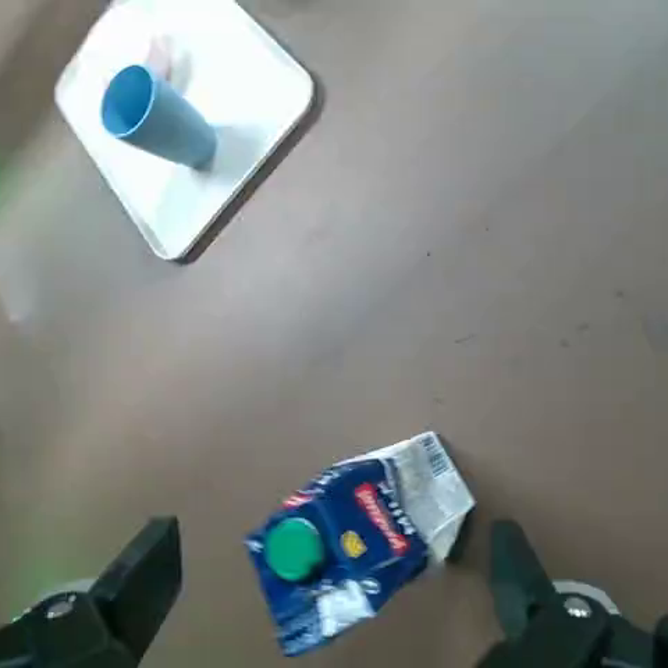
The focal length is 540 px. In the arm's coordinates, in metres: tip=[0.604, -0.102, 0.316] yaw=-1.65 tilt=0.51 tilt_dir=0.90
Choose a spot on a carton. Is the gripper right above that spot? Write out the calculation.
Carton: at (359, 536)
Where the gripper would land: (521, 457)
Offset right in the picture ≈ -0.062 m
Offset up in the picture ≈ -0.034 m
Picture right, in the arm's axes = (cos(yaw), sin(yaw)) = (cos(-1.65), sin(-1.65)) = (-0.079, -0.997)
Picture up, in the arm's axes = (-sin(yaw), cos(yaw)) = (0.997, -0.079)
Move = offset right * picture right + offset up * picture up = -0.062 * (-0.079, -0.997) + (-0.034) * (0.997, -0.079) = (-0.029, 0.065) m
New position = tip + move = (0.604, -0.102) + (-0.029, 0.065) = (0.575, -0.037) m
Length of the move = sqrt((-0.029)^2 + 0.065^2) = 0.071 m
Lined up (within 0.02 m)? 0.071 >= 0.02, so no
